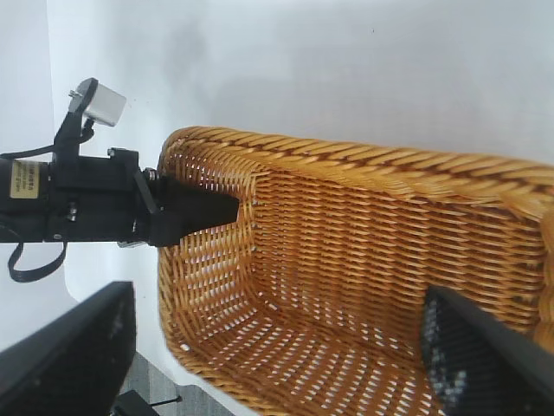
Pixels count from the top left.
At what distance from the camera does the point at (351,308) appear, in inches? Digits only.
12.7
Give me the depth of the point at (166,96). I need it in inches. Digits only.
17.6
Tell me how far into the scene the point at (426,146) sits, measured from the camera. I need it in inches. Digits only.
10.9
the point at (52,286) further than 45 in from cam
no
